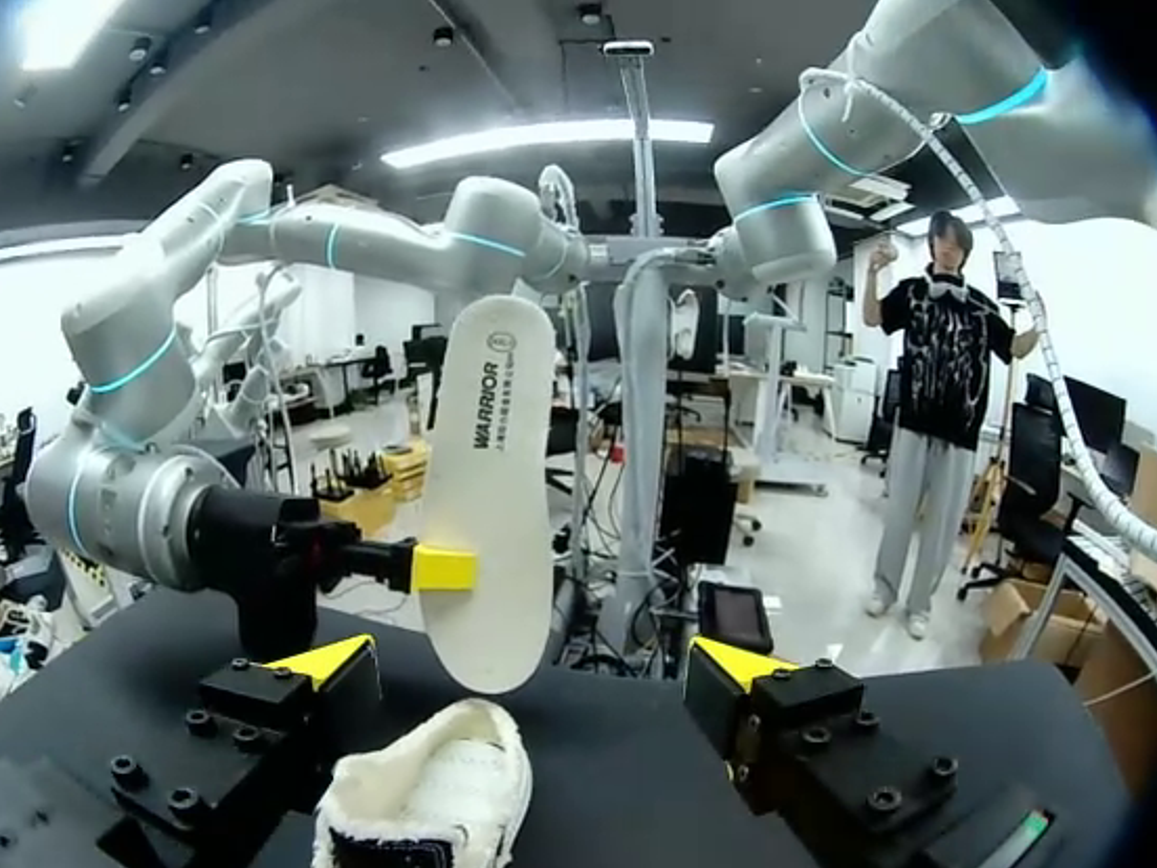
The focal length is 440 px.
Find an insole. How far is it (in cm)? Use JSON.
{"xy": [485, 497], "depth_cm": 26.0}
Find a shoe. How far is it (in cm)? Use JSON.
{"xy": [420, 814], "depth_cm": 21.2}
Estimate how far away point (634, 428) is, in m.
0.970
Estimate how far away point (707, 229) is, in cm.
434.2
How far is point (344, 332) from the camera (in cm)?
574.8
